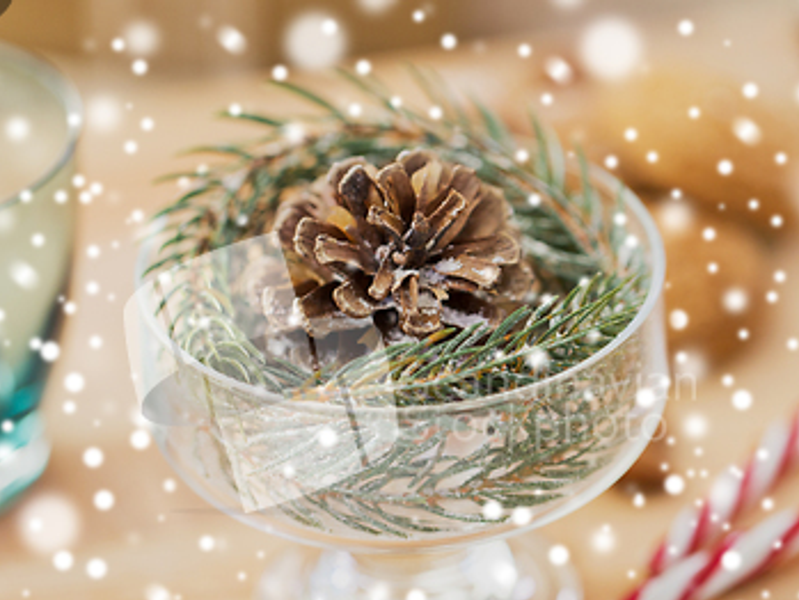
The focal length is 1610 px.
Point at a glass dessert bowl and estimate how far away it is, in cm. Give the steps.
Pixel: (415, 463)
Edge pixels: (204, 495), (658, 427)
Span in the image = √((658 − 204)² + (495 − 427)²) = 459 px
Real span ≈ 8.8 cm
Depth = focal length × real span / span in the image = 1610 × 8.8 / 459 = 30.9 cm
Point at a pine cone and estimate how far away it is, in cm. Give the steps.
Pixel: (394, 250)
Edge pixels: (255, 269), (518, 241)
Span in the image = √((518 − 255)² + (269 − 241)²) = 264 px
Real span ≈ 5.1 cm
Depth = focal length × real span / span in the image = 1610 × 5.1 / 264 = 31.1 cm
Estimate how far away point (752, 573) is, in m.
0.35
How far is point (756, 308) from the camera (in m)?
0.41
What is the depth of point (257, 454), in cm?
30.1
